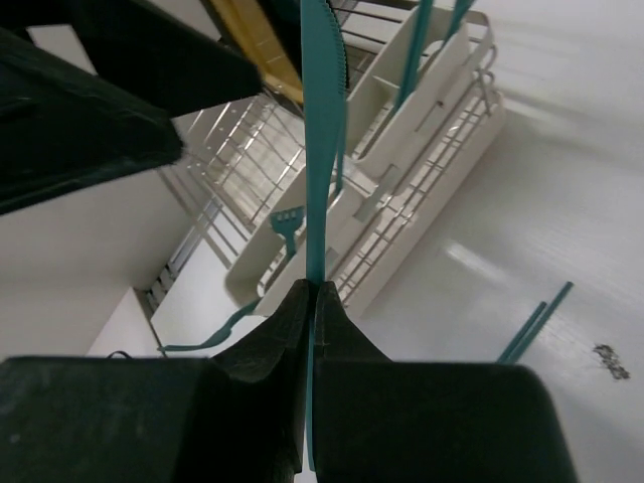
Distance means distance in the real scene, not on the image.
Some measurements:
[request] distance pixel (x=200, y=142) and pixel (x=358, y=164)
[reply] 41.3 cm
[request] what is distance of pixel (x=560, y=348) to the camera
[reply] 32.4 cm
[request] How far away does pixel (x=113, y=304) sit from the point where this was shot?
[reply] 75.8 cm
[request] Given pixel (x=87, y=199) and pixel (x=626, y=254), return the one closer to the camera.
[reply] pixel (x=626, y=254)
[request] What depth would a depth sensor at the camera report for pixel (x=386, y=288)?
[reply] 43.7 cm
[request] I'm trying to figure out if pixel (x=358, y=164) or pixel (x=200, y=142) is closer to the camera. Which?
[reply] pixel (x=358, y=164)
